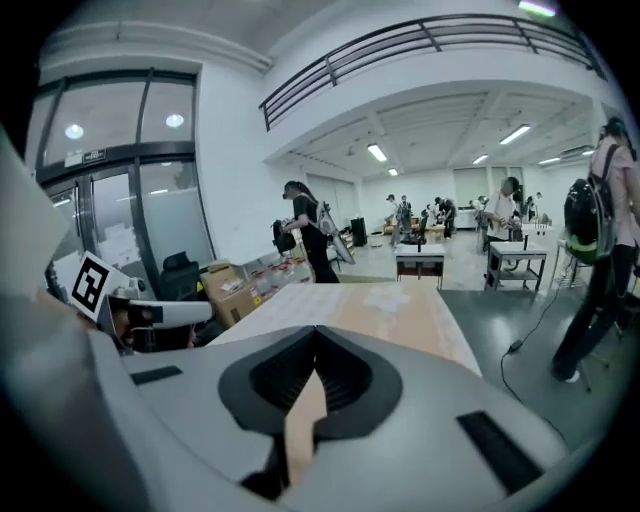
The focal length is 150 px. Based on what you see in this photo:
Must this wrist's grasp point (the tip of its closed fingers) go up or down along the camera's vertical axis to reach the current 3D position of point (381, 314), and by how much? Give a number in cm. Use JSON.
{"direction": "down", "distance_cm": 14.5}

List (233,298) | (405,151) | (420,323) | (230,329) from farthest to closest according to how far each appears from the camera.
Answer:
1. (405,151)
2. (233,298)
3. (230,329)
4. (420,323)

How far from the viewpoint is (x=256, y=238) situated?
254.5 cm

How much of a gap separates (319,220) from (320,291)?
3.603 feet

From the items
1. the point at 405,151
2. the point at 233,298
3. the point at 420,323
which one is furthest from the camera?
the point at 405,151

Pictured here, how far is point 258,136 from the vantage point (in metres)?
2.415

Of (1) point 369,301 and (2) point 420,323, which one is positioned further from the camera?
(1) point 369,301

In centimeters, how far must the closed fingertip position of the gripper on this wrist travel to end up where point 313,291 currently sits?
60.8

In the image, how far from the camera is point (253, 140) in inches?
92.31

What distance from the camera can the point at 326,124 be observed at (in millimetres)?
1842

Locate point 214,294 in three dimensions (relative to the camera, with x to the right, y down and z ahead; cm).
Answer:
(-122.0, 49.8, 156.2)

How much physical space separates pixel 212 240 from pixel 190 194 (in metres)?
0.835

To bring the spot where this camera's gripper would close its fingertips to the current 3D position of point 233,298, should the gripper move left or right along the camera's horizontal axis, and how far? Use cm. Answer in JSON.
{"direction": "left", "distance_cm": 91.4}

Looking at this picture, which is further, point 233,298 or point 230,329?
point 233,298

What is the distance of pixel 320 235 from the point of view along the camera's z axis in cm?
168.1

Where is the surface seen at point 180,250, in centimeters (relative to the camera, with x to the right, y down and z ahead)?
(-205.7, -3.2, 181.6)

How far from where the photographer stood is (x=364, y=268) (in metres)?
3.514

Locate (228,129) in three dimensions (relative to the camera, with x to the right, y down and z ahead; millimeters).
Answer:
(-1517, -2105, 1932)

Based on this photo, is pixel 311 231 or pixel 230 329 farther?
pixel 311 231

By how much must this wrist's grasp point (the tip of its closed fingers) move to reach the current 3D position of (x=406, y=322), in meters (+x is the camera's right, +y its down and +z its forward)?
(0.265, 0.150, 0.272)

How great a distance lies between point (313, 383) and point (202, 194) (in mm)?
2683

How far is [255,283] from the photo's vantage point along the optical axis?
5.787 feet

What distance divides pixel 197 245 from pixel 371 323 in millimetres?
2636

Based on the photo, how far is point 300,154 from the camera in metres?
3.255

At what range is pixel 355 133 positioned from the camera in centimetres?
252.7

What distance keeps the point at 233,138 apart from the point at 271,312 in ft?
9.612

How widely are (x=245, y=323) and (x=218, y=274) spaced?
1.622 metres
